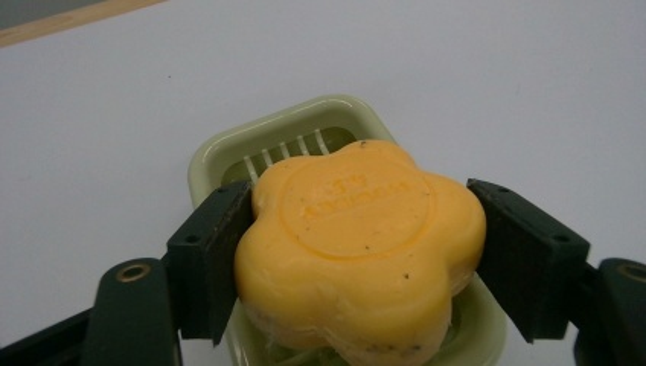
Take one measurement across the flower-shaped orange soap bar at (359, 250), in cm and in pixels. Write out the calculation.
True span ~ 5.4 cm
Edges: (256, 220), (468, 282)
Apparent span = sqrt((468 - 256)**2 + (282 - 220)**2) = 221 px
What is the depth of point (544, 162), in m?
0.168
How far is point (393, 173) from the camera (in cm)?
8.1
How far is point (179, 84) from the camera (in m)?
0.217
